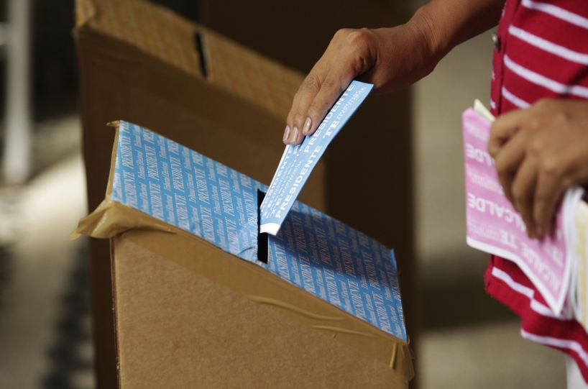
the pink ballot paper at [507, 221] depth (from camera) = 85 cm.
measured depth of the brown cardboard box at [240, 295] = 92 cm.
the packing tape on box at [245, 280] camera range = 92 cm.
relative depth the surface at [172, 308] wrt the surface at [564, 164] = 18 cm.
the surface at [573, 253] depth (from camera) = 76 cm.
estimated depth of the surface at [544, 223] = 78 cm.
